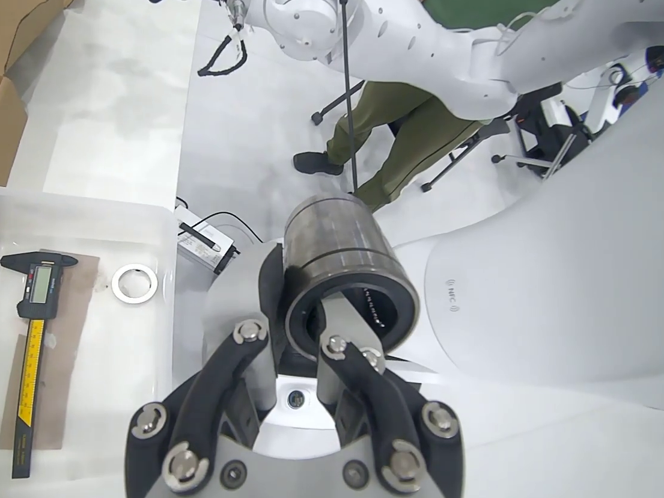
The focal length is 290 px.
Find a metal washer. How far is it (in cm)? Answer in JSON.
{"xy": [116, 284], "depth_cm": 33.6}
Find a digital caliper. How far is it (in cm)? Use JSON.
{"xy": [32, 337], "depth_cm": 29.1}
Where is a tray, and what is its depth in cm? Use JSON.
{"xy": [62, 205], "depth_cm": 27.2}
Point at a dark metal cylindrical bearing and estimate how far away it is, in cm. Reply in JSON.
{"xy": [343, 252], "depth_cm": 11.5}
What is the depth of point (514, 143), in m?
2.495
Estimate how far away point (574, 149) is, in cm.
205.9
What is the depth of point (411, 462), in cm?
6.0
